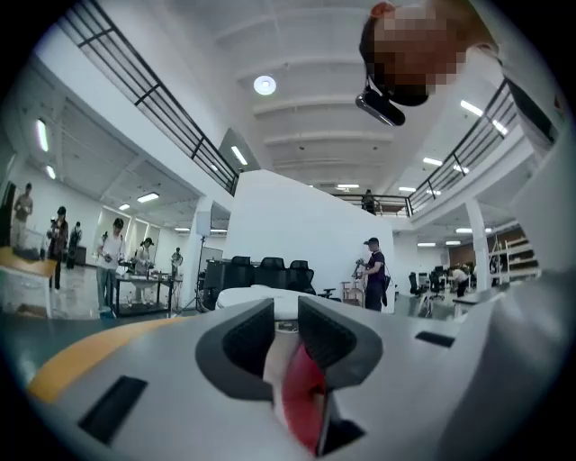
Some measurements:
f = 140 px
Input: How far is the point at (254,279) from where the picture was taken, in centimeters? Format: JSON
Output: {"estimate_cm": 207}
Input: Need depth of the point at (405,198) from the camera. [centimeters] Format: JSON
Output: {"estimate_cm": 439}
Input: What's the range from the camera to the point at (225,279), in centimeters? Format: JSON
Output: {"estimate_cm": 227}
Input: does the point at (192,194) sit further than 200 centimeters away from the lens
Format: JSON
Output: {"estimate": true}
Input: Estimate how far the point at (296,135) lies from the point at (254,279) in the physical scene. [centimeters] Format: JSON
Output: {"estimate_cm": 592}
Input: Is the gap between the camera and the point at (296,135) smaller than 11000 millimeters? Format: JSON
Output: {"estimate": true}
